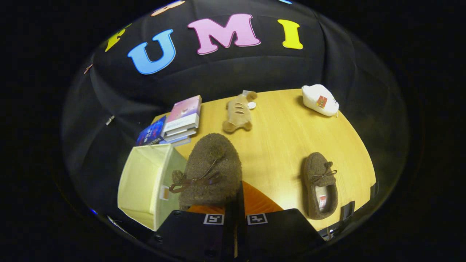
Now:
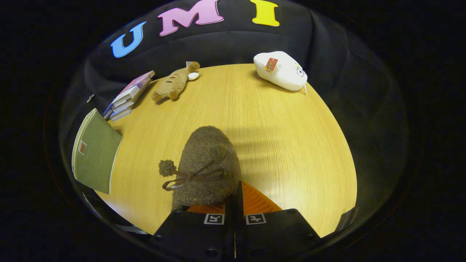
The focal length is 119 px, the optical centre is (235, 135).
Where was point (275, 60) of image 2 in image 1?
[325, 98]
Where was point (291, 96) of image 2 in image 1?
[329, 121]
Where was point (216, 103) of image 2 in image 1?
[291, 132]
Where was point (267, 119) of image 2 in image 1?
[326, 141]
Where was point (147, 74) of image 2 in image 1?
[197, 100]
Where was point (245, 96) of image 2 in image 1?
[306, 125]
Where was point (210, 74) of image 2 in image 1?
[262, 101]
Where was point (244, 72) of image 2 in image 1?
[290, 100]
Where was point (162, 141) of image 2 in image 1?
[264, 166]
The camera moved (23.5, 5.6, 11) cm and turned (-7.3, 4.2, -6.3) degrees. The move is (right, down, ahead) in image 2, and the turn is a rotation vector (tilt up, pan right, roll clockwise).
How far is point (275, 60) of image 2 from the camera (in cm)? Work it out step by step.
Same point in image 1: (325, 98)
Lens distortion: too large to triangulate
Depth by eye ≈ 24.6 cm
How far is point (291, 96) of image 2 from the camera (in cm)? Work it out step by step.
Same point in image 1: (329, 121)
Lens distortion: too large to triangulate
Depth by eye ≈ 31.5 cm
